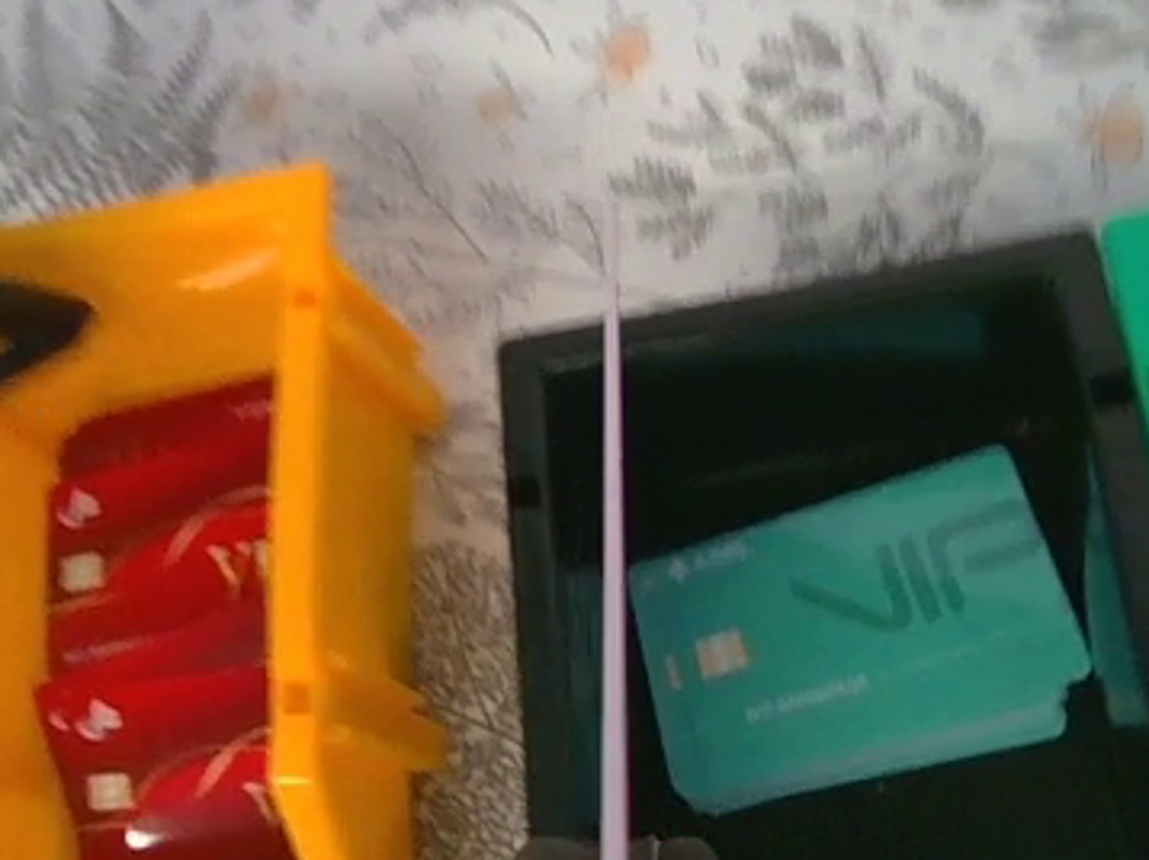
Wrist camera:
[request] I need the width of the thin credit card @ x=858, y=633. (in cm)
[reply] Approximately 6.1 cm.
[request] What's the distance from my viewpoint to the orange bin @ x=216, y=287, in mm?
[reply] Approximately 340 mm.
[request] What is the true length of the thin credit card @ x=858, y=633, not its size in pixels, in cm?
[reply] Approximately 9.3 cm.
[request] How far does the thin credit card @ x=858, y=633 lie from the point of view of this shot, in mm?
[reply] Approximately 304 mm.
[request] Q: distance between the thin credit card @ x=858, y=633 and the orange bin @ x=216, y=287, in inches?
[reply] Approximately 6.9 in.
